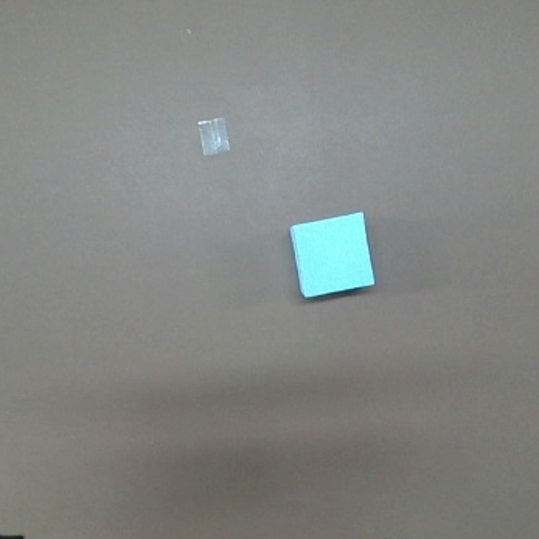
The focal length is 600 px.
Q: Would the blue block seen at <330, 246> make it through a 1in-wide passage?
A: no
